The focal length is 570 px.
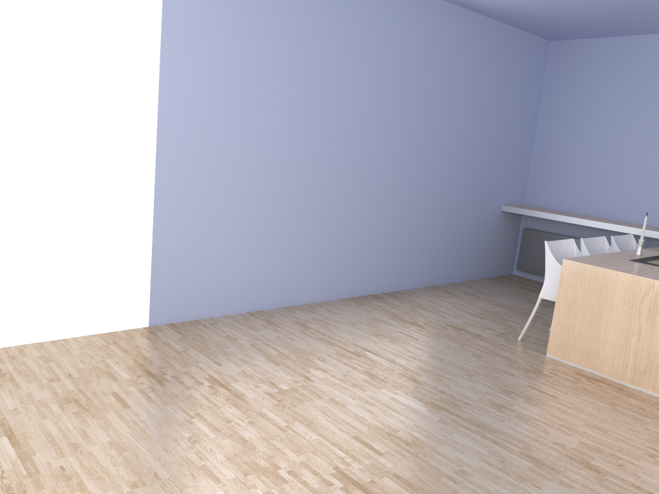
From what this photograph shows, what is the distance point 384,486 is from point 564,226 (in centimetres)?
485

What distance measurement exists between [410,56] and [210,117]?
2.05m

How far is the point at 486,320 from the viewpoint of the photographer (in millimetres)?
4856

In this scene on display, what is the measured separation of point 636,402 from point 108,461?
2973 millimetres

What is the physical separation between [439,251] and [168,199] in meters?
3.03

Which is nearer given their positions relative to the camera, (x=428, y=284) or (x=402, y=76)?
(x=402, y=76)

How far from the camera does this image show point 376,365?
361 cm

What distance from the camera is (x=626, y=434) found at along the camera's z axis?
3.01 m

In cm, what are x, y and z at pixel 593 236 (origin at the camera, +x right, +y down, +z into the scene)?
(283, -11, 614)

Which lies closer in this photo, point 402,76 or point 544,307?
point 402,76

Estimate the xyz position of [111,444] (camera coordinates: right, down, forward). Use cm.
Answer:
(-93, 84, 244)

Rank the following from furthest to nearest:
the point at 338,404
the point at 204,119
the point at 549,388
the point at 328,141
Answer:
the point at 328,141, the point at 204,119, the point at 549,388, the point at 338,404

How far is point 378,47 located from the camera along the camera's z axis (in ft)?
15.5

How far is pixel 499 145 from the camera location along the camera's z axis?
6.16 metres

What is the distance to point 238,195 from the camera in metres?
4.15

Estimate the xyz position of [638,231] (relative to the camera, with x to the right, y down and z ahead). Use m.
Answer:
(2.90, -0.14, 5.36)

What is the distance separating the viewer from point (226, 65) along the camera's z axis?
3.87m

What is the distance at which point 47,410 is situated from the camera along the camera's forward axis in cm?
266

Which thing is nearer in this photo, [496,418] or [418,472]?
[418,472]

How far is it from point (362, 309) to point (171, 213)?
1.81 m

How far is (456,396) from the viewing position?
3.27 meters

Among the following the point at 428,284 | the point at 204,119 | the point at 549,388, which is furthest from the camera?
the point at 428,284

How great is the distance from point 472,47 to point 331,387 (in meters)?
3.82
